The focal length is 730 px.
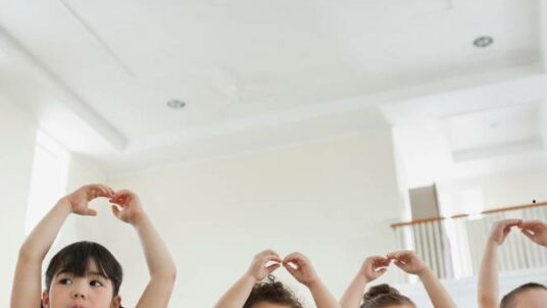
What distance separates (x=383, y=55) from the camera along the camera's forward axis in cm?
1053

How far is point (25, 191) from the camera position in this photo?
1050 centimetres

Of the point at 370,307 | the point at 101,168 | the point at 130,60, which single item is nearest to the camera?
the point at 370,307

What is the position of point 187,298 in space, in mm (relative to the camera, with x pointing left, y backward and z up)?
(1411, -11828, -2363)

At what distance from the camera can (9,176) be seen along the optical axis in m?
10.3

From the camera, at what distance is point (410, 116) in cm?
1174

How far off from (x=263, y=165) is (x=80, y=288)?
1027 centimetres

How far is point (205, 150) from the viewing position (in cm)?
1260

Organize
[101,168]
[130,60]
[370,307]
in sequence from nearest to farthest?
1. [370,307]
2. [130,60]
3. [101,168]

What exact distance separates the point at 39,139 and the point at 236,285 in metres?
9.93

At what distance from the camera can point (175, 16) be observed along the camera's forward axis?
952 centimetres

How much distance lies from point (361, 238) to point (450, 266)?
1427 mm

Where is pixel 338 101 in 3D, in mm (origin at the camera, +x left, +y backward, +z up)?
(-1038, -11624, 840)

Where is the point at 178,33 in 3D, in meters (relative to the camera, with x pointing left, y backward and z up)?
(1.29, -9.85, 1.63)

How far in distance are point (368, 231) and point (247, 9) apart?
409 cm

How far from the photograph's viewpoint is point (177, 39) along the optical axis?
393 inches

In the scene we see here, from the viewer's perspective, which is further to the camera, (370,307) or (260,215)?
(260,215)

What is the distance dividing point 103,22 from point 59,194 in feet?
11.5

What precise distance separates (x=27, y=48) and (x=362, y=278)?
839cm

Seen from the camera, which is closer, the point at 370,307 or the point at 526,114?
the point at 370,307

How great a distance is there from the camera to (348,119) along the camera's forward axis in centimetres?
1184

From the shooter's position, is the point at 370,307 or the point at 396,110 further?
the point at 396,110

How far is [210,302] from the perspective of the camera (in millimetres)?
11684
